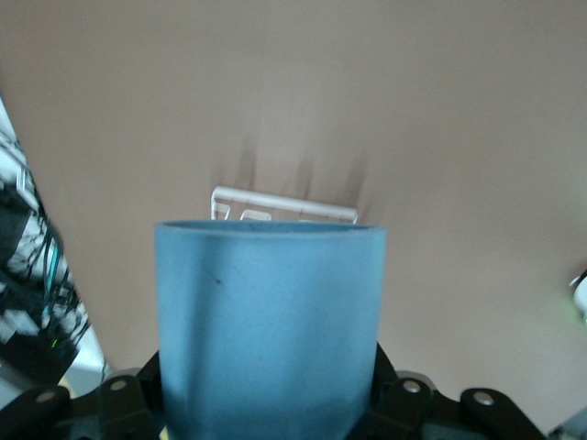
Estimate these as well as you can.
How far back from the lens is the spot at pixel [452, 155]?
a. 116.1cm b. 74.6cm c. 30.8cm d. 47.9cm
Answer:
d.
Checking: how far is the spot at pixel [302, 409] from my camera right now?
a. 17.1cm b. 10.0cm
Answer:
b.
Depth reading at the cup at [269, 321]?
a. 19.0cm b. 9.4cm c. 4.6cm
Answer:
b.
